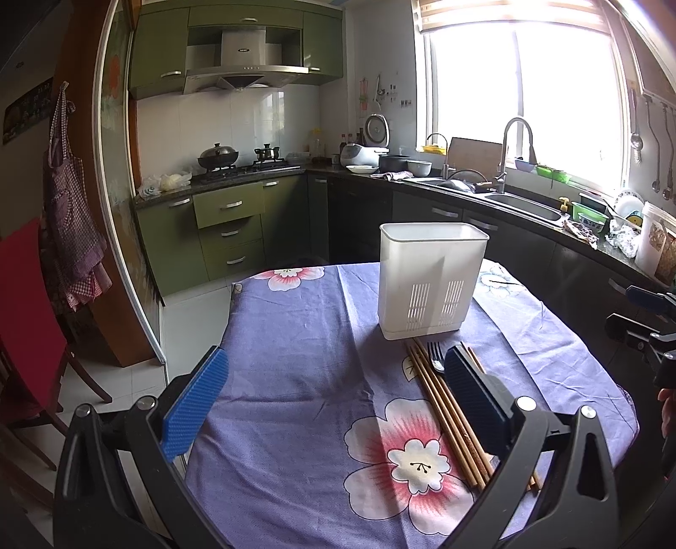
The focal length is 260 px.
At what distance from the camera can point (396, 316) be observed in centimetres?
34.4

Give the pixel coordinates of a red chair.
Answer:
(25, 321)

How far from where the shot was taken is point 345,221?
165.2 cm

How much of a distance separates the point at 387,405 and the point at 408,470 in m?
0.087

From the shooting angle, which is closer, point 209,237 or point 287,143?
point 209,237

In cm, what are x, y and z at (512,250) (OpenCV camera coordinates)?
(64.7, -9.7, 78.8)

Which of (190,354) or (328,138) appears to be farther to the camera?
(328,138)

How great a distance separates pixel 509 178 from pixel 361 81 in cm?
148.0

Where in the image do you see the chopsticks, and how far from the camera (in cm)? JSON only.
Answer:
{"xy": [444, 414], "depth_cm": 24.8}

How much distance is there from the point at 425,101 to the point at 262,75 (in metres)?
1.246

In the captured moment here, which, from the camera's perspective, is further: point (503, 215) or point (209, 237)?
point (209, 237)

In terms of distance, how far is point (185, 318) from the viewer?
1.544 metres

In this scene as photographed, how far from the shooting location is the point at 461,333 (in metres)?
0.369

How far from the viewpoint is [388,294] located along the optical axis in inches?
12.94

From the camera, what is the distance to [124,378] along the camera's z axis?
1025 mm

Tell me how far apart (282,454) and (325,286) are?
13.16 inches

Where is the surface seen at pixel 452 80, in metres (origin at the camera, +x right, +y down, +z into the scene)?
(0.809, -1.367, 1.281)

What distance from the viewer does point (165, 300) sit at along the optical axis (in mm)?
1627

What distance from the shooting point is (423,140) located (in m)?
1.614
